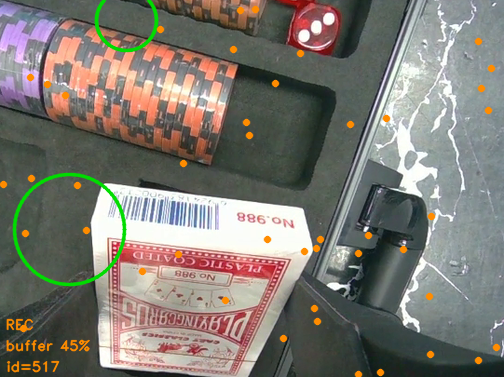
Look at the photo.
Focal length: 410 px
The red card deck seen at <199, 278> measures 0.064 m across.
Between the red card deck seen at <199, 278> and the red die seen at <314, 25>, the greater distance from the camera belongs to the red die.
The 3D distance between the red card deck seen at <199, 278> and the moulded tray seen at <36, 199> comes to 0.098 m.
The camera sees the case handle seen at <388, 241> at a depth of 0.194 m.
